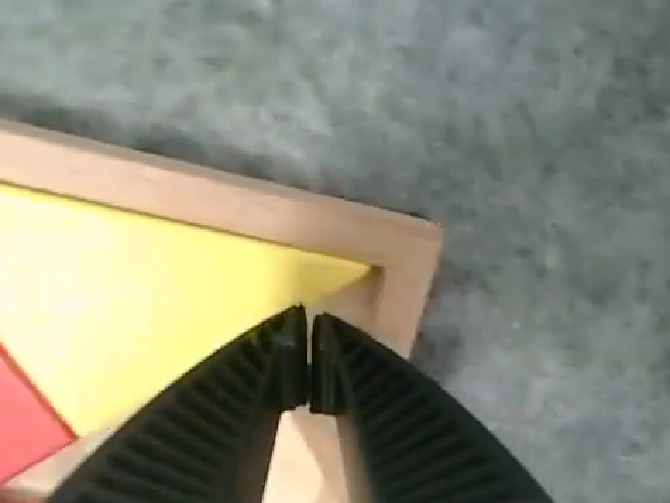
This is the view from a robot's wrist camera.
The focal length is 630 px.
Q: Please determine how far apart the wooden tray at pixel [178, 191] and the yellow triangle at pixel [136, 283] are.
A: 2.3 centimeters
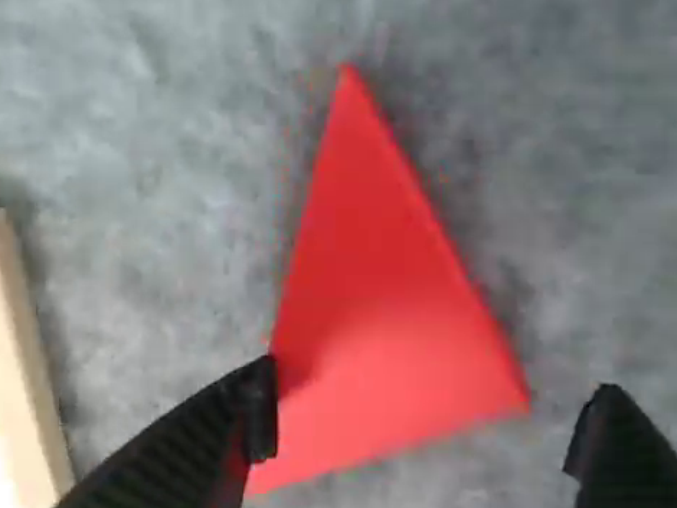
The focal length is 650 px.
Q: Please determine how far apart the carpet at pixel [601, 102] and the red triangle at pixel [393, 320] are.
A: 4.8 centimeters
